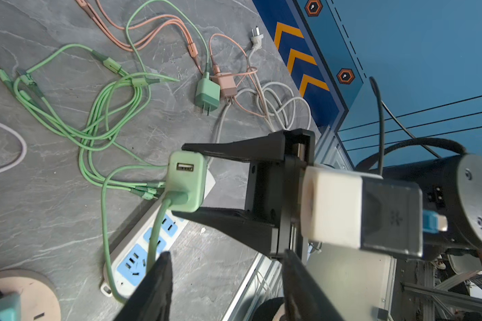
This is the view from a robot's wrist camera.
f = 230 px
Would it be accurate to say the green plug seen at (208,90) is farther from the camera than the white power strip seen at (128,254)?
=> yes
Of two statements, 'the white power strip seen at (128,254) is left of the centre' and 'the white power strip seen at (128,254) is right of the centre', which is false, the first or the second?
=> the second
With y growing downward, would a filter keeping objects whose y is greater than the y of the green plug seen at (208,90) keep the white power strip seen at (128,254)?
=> yes
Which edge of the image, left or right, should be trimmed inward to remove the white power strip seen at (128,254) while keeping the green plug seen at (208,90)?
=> left
